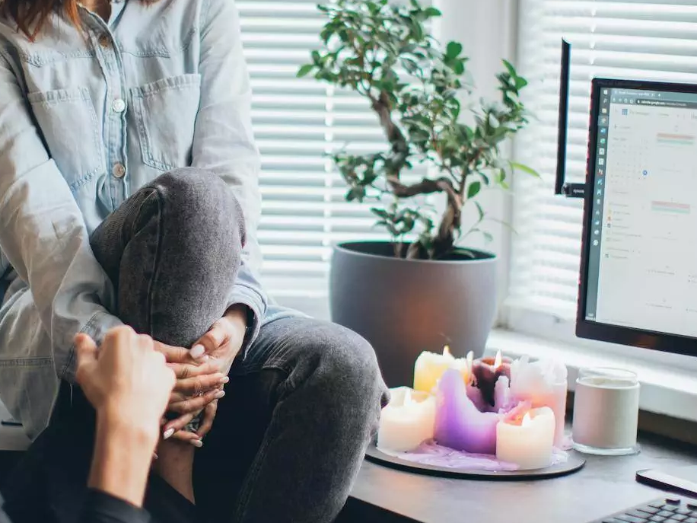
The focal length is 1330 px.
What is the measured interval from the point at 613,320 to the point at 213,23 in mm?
781

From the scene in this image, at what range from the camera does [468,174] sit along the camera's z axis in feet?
7.44

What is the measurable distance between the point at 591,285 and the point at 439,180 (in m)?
0.39

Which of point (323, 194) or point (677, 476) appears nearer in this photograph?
point (677, 476)

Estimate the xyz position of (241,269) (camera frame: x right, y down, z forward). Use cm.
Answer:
(-15, 1, 190)

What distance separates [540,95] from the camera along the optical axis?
8.34 feet

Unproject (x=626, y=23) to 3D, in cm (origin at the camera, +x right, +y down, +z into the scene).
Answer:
(48, -42, 235)

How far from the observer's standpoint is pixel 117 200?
6.63 ft

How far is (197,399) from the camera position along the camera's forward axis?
173 cm

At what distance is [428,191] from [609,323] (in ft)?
1.49

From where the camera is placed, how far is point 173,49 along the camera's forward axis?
209 centimetres

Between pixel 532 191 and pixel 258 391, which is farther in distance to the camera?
pixel 532 191

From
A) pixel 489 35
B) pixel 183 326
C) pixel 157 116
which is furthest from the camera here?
pixel 489 35

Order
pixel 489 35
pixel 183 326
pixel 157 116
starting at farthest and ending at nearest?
pixel 489 35, pixel 157 116, pixel 183 326

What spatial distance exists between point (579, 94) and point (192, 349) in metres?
1.03

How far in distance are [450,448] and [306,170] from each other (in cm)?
79

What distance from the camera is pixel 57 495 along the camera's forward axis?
1649mm

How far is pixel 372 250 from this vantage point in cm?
235

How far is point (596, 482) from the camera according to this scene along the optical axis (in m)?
1.85

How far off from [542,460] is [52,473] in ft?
2.22

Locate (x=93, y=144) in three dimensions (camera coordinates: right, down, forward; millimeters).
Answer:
(-387, -178, 1995)

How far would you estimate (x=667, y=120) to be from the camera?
1.87 m

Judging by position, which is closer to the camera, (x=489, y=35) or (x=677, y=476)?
(x=677, y=476)
